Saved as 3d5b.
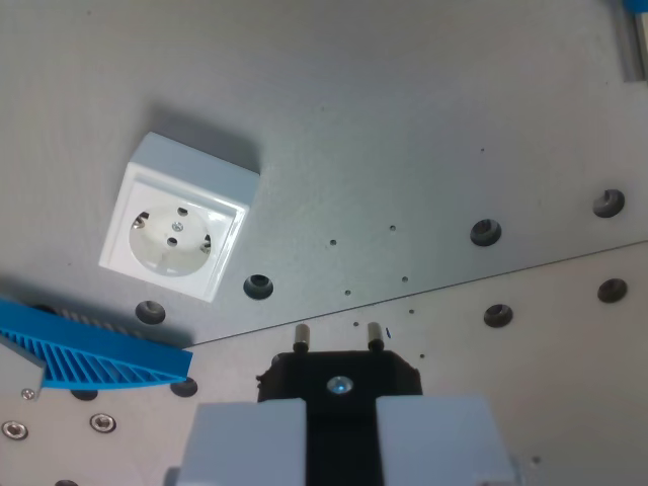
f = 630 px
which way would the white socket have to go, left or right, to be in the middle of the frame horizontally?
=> right
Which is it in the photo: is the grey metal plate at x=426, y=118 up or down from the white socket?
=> up
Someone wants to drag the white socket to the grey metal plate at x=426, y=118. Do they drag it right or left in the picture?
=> right
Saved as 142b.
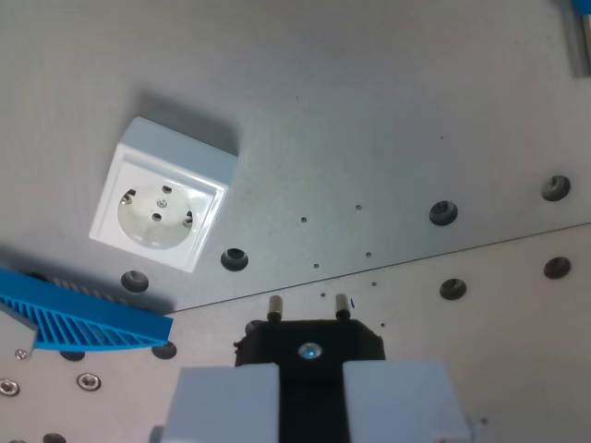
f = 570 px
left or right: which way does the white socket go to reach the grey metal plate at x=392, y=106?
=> right
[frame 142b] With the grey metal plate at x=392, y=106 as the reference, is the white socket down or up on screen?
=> down
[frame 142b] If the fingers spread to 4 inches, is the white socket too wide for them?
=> no
